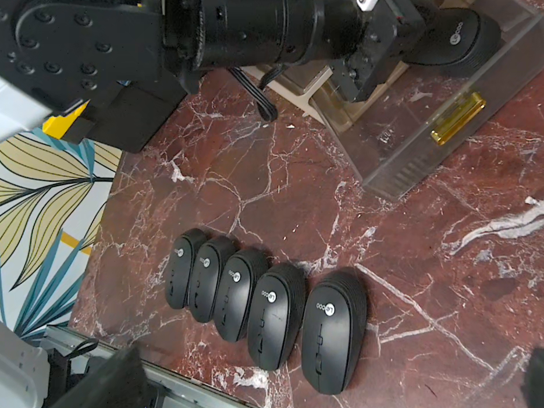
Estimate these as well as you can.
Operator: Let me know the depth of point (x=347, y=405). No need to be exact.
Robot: Roughly 37 cm.
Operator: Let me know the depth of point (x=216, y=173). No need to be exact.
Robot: Roughly 60 cm.
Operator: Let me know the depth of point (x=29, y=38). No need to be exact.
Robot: Roughly 18 cm.
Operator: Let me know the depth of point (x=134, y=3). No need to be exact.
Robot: Roughly 19 cm.
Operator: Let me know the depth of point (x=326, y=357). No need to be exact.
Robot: Roughly 37 cm.
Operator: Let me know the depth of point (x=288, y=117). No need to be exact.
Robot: Roughly 52 cm.
